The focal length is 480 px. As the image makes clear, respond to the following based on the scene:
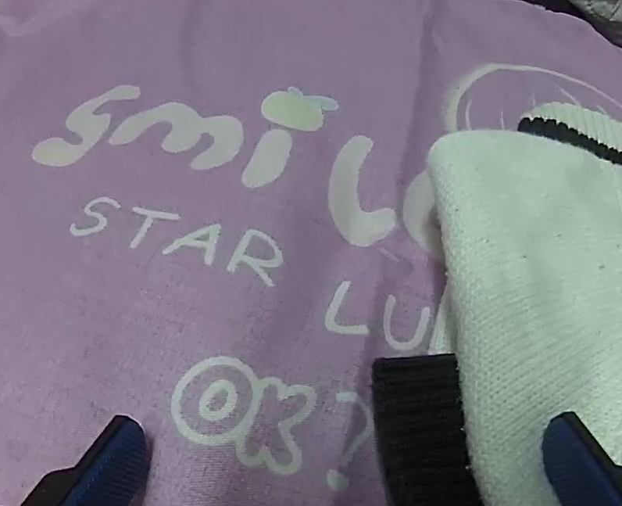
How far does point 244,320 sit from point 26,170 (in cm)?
14.1

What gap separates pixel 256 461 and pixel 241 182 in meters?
0.11

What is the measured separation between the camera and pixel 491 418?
10.4 centimetres

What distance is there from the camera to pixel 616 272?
129 millimetres

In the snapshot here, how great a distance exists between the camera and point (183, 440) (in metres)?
0.12

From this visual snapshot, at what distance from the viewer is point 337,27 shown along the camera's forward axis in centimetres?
30.1

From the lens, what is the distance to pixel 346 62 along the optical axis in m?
0.27

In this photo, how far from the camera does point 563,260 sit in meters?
0.13

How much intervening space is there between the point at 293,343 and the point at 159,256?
0.185ft

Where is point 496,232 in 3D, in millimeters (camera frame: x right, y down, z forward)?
(56, -7, 137)

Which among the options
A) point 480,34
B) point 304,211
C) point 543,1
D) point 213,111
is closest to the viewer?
point 304,211

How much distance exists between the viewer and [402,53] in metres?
0.29

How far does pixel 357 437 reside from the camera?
0.13 metres

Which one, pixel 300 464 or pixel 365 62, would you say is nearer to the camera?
pixel 300 464

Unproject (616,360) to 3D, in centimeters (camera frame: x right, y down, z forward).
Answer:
(8.3, 2.8, 10.9)

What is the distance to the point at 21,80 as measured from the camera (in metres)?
0.27

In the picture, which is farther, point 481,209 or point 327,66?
point 327,66

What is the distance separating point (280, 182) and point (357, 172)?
0.04m

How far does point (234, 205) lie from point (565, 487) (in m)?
0.15

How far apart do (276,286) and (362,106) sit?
0.428ft

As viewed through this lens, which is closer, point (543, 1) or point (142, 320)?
point (142, 320)

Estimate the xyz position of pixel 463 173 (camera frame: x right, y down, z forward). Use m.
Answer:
(0.050, -0.027, 0.153)

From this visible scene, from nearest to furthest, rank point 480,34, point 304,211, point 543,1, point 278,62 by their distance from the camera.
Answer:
point 304,211 → point 278,62 → point 480,34 → point 543,1
